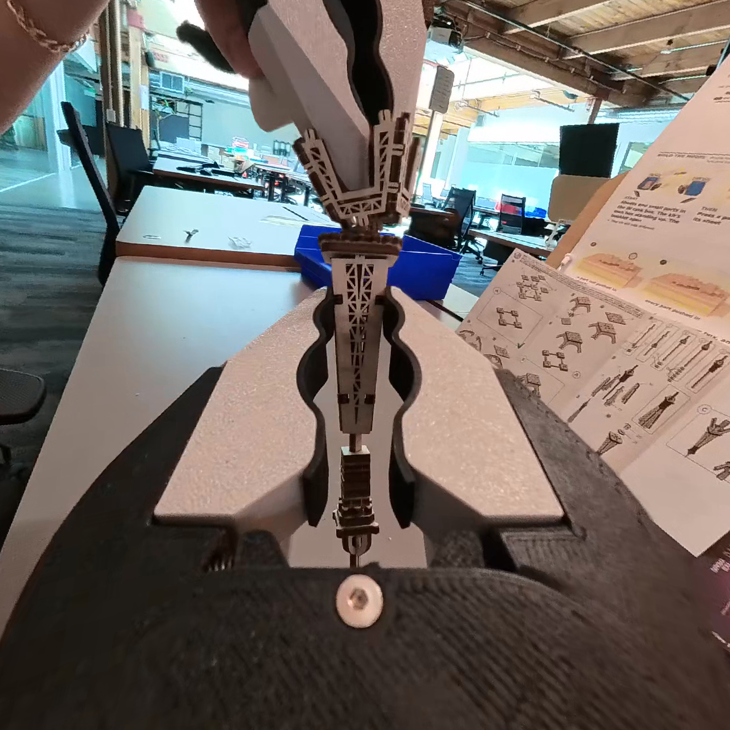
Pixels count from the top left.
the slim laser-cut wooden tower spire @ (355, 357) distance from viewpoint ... 5 inches
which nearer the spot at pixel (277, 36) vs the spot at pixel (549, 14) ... the spot at pixel (277, 36)
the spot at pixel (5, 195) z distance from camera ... 169 inches
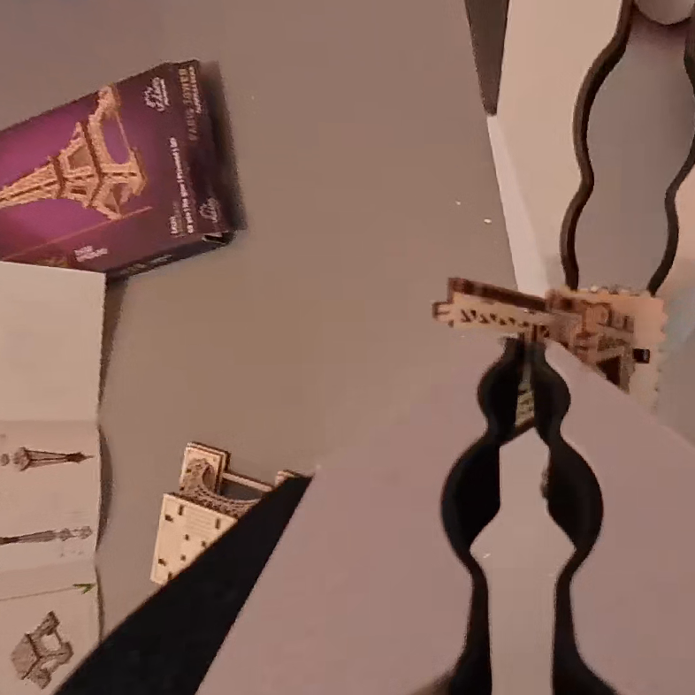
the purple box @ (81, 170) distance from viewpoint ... 17 inches
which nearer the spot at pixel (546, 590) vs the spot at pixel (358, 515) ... the spot at pixel (358, 515)
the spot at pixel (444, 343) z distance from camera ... 14 inches
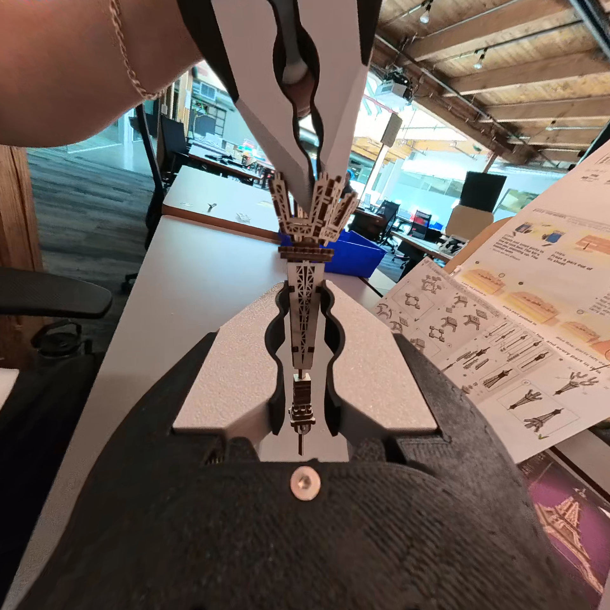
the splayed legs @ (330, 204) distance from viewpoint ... 5 inches
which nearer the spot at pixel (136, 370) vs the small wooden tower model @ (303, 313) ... the small wooden tower model @ (303, 313)
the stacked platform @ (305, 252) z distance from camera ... 5 inches
